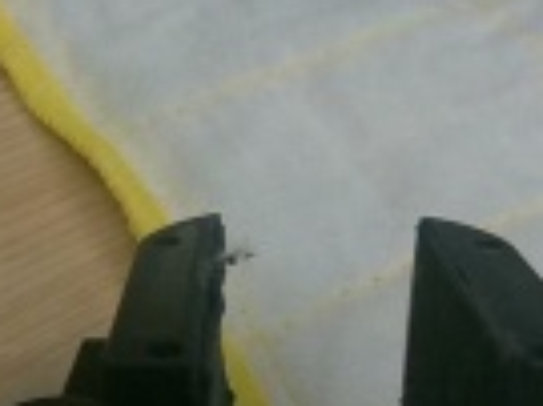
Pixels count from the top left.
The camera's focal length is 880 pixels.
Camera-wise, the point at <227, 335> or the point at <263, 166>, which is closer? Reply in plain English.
That's the point at <227, 335>.

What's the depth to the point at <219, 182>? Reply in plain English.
About 16.1 cm.

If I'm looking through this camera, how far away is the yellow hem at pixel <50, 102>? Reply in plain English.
Close to 16.5 cm.

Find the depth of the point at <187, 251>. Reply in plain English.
About 9.6 cm from the camera.

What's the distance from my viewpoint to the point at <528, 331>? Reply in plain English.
About 7.8 cm.

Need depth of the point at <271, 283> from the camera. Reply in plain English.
I'd say 14.8 cm.

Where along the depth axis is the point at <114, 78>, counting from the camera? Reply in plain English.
I'd say 17.3 cm.

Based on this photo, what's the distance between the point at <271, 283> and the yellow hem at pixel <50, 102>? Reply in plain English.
I get 5.6 cm.

